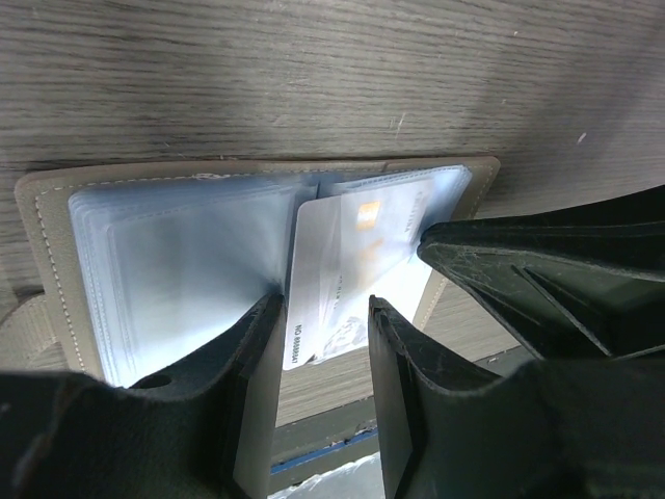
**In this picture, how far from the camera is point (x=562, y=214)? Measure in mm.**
146 millimetres

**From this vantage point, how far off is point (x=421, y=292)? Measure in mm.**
196 millimetres

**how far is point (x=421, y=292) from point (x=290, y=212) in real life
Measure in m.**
0.093 metres

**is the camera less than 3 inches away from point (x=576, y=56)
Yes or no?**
no

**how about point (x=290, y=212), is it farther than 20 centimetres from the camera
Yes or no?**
no

